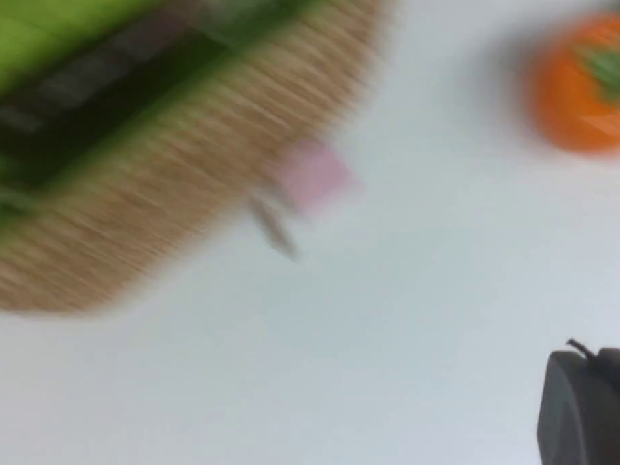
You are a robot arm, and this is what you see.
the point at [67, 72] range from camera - 0.32 m
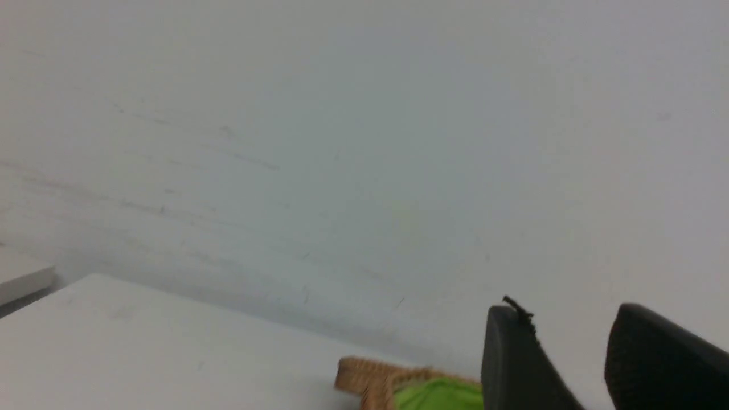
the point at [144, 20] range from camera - 0.73 m
